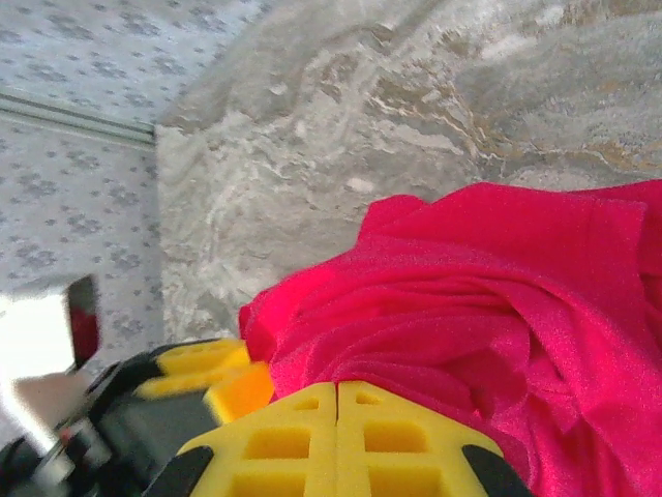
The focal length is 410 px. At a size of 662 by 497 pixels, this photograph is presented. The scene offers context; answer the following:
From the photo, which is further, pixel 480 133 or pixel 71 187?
pixel 71 187

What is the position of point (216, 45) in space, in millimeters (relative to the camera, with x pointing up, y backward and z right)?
(290, -569, -164)

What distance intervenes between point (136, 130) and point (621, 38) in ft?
2.439

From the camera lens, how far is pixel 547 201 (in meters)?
0.206

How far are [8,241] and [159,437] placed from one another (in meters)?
0.583

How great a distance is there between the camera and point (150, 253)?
29.03 inches

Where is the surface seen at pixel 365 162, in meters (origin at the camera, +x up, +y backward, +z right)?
(0.080, -0.371, 0.030)

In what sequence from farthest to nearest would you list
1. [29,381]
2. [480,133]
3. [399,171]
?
[399,171], [480,133], [29,381]

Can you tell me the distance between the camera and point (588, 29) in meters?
0.250

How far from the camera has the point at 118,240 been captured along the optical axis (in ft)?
2.302

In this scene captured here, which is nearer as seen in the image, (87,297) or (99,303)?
(87,297)

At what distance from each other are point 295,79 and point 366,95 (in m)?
0.114

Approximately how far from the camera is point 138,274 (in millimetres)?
712

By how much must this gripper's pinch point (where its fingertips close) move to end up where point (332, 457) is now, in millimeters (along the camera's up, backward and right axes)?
(4, 32, -1)

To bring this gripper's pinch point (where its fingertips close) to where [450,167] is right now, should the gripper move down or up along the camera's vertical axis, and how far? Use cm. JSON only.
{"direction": "up", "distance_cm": 9.8}

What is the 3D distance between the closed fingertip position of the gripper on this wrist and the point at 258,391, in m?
0.117

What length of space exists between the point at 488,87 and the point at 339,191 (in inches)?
6.22

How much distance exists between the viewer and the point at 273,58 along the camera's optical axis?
1.563 feet

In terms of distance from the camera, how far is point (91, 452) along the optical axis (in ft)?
0.581

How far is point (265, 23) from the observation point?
49.1 cm

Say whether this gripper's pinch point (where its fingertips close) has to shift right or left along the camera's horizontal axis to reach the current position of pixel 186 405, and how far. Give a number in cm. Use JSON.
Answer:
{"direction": "left", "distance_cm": 6.6}

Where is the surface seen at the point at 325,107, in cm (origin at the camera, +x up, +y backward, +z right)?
(14.4, -41.0, -0.7)

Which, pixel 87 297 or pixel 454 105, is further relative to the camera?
pixel 454 105

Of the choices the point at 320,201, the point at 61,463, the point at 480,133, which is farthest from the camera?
the point at 320,201

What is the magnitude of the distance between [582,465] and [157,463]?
0.628 feet

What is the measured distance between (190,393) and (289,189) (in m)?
0.294

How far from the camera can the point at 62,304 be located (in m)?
0.181
